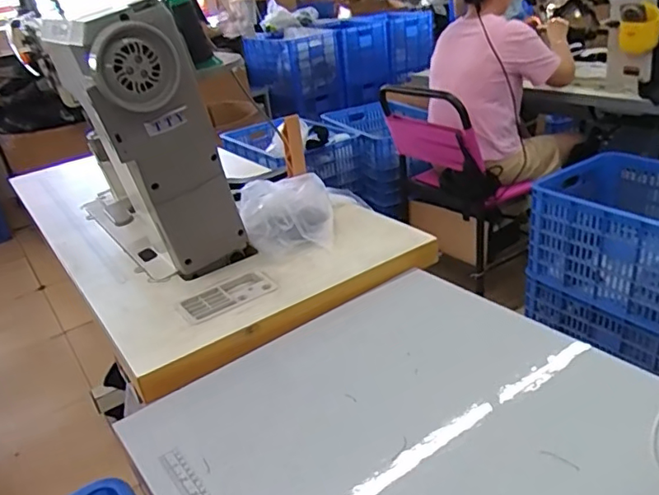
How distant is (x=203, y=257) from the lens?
3.087 ft

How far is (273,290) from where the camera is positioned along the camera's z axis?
0.874 m

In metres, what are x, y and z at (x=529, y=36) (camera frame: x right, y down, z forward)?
(0.652, -0.688, 1.821)

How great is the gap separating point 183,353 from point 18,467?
4.385 ft

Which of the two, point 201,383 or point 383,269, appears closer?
point 201,383

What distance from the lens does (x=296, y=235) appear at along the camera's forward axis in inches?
38.54

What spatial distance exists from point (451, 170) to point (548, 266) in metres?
0.450

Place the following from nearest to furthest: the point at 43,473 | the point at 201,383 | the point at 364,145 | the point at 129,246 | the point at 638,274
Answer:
1. the point at 201,383
2. the point at 129,246
3. the point at 638,274
4. the point at 43,473
5. the point at 364,145

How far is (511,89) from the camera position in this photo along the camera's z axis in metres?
1.861

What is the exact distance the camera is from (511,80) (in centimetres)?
185.0

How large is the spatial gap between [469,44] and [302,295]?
137.7 centimetres

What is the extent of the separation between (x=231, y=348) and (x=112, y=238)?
0.486m

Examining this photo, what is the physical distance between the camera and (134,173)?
0.842m

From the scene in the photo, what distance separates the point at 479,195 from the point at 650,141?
2.150 ft

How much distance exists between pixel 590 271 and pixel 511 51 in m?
0.780

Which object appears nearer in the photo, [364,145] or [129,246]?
[129,246]

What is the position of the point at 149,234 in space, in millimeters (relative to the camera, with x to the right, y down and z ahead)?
(-362, -26, 1096)

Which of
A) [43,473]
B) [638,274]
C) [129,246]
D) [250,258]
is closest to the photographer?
[250,258]

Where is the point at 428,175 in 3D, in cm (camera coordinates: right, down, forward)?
(38.9, -28.4, 217.2)

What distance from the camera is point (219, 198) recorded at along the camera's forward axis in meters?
0.921

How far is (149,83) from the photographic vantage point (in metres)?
0.756

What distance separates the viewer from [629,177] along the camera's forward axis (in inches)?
69.69

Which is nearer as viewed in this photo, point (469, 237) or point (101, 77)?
point (101, 77)
